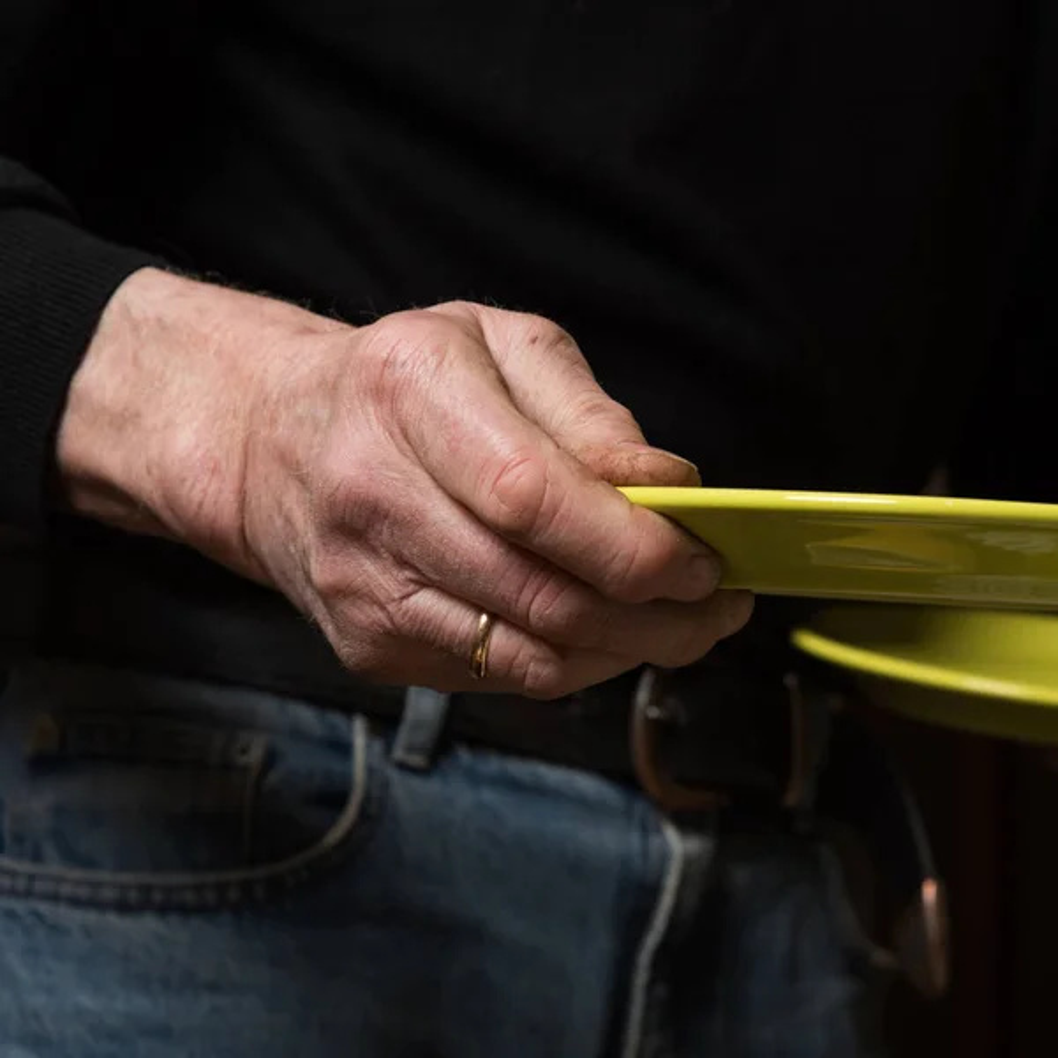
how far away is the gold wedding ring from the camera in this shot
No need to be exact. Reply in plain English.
The range from the camera to the gold wedding ring is 538 mm.
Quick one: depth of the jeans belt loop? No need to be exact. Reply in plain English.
The camera sees the jeans belt loop at a depth of 701 mm.
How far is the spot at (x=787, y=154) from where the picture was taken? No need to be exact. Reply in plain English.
Along the camera's viewing axis, the spot at (x=787, y=154) is 696 mm out.
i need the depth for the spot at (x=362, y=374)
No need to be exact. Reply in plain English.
Along the camera's viewing axis, the spot at (x=362, y=374) is 533 mm out.
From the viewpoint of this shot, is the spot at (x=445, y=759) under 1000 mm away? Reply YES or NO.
YES
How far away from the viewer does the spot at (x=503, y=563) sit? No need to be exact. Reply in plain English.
In camera coordinates, the spot at (x=503, y=563) has a depth of 520 mm.
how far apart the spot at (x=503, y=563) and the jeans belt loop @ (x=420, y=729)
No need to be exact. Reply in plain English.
Measured point to point, the spot at (x=503, y=563) and the jeans belt loop @ (x=420, y=729) are 194 mm apart.
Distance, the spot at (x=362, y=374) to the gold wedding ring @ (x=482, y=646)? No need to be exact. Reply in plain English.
The Euclidean distance from the spot at (x=362, y=374) to the gold wedding ring @ (x=482, y=646) measures 81 mm.
